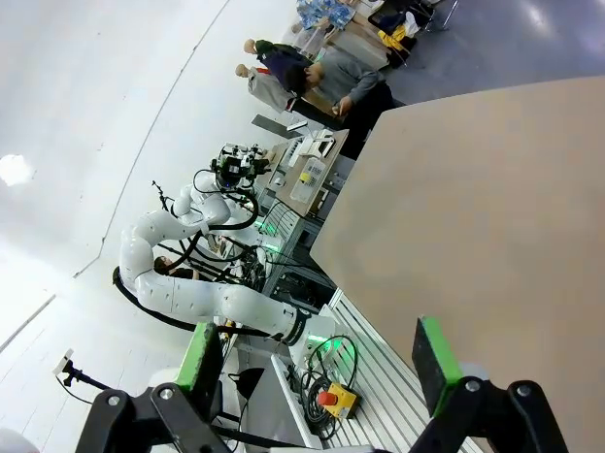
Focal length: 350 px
Operator: Which one is closer to the lens, the point at (195, 443) or the point at (16, 291), in this image?
Robot: the point at (195, 443)
Operator: Guess how far the point at (25, 55) is from the lens. (Unit: meters)
Robot: 2.80 meters
Operator: Tell me if the point at (150, 13) is farther away than the point at (319, 335). Yes or no?
Robot: yes
Operator: What distance is the point at (64, 248) from the camera at, in meters?
Robot: 3.57 meters
Operator: Between the point at (150, 13) and the point at (195, 443), what's the distance, in meters?
Robot: 4.22 meters
Operator: Let me know the depth of the point at (178, 181). (Unit: meters)
Robot: 3.73 meters
